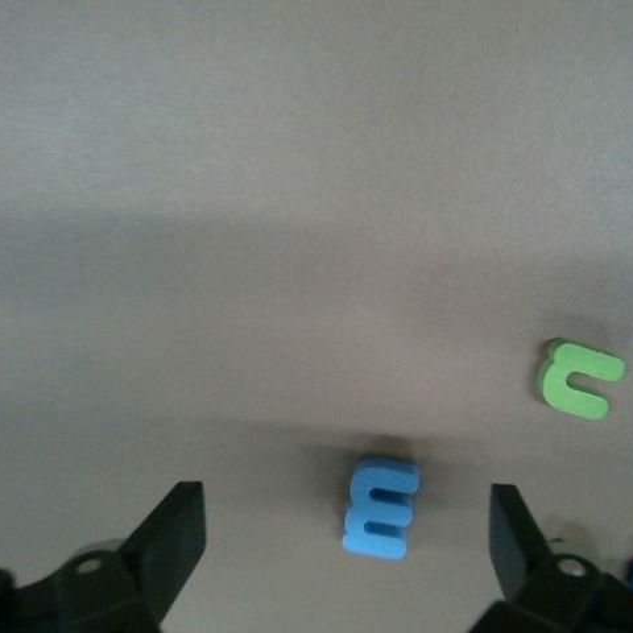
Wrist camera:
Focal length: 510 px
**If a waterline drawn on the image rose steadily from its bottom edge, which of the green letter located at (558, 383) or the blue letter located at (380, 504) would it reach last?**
The green letter.

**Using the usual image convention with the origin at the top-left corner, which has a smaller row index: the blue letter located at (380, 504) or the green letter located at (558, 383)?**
The green letter.

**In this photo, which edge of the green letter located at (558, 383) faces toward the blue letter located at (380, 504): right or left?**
Left.

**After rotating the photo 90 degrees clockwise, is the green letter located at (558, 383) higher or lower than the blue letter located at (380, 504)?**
Lower.

